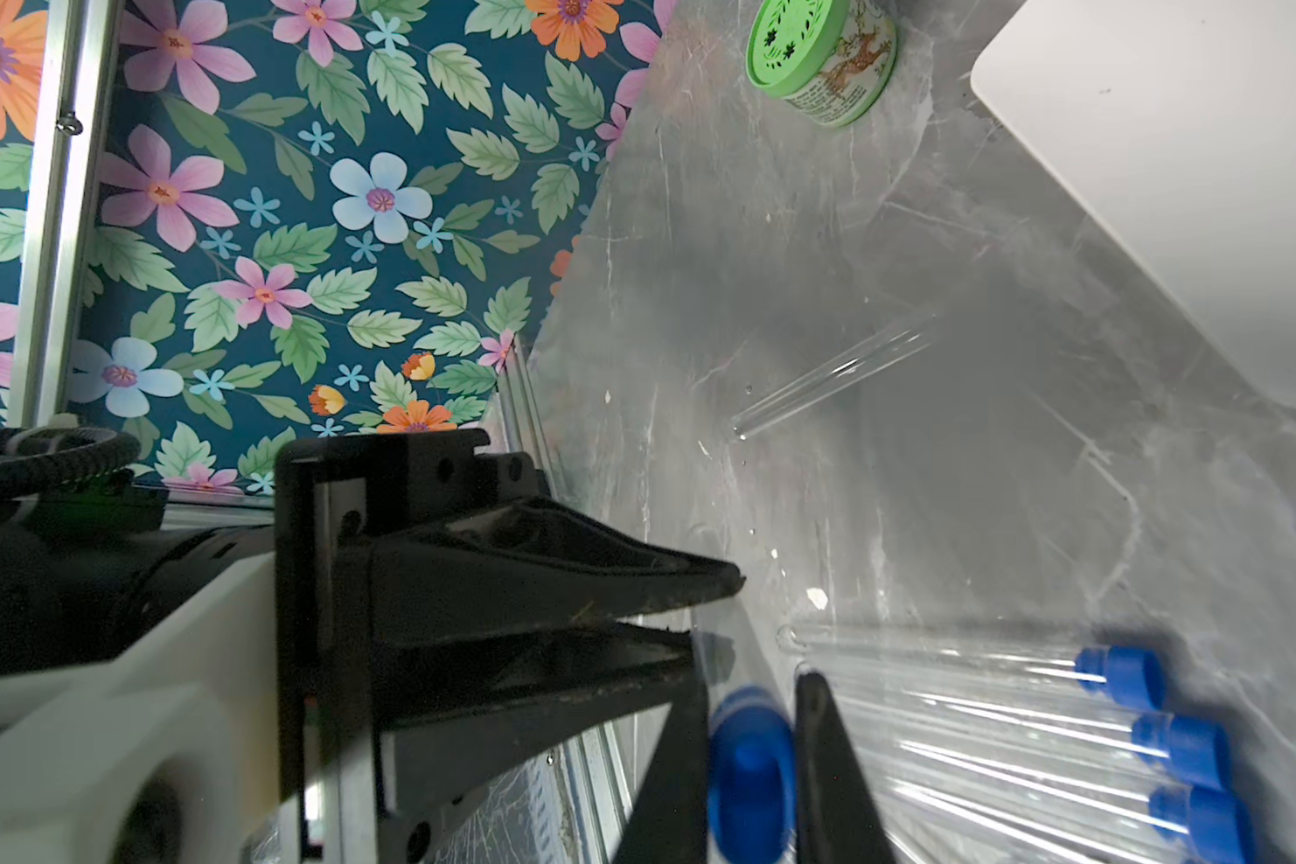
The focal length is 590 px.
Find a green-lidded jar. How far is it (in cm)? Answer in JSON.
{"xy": [822, 36], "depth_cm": 28.1}
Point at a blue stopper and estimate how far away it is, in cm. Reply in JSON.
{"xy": [751, 747], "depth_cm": 9.0}
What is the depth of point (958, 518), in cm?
23.2
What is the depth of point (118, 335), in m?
0.59
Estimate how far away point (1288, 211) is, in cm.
13.0
